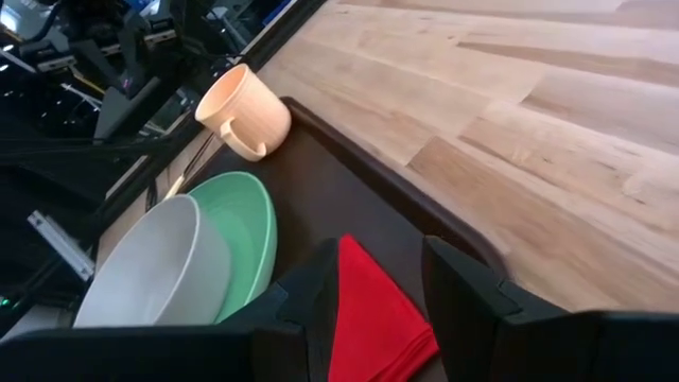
<question>camera to the cup distance pls</question>
<answer>roughly 38.6 cm</answer>
<question>The cup: how wide?</question>
<answer>roughly 11.6 cm</answer>
